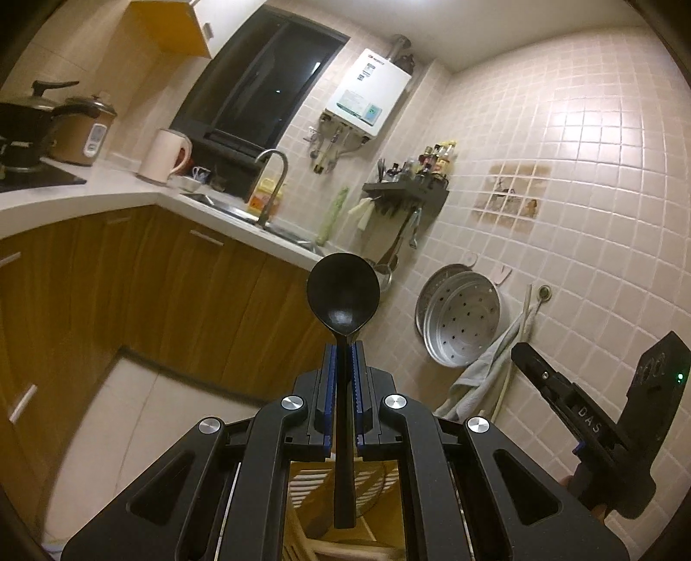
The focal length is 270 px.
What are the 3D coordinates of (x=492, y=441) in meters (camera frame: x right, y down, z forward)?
(0.044, 0.046, 0.060)

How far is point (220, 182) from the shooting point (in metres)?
1.353

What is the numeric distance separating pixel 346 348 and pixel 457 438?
0.066m

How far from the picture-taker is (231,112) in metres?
1.233

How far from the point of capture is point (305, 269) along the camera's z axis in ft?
3.391

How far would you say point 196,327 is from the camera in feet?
3.258

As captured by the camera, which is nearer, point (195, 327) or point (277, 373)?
point (195, 327)

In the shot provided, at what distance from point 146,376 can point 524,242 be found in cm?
154.5

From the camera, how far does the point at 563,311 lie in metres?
0.439

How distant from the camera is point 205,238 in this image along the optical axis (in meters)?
0.887

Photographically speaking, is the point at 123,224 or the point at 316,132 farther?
the point at 316,132

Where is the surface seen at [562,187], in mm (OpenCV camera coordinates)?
(589, -269, 504)

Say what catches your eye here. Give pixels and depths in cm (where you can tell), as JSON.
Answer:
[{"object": "black spoon", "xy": [343, 298], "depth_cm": 13.3}, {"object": "yellow utensil basket", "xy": [315, 487]}]

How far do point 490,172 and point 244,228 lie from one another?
923mm

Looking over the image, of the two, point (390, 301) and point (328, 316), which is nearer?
point (328, 316)

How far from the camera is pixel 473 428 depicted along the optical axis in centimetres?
6.7

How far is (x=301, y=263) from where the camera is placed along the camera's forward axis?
1.017 m

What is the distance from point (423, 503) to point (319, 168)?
159.3cm
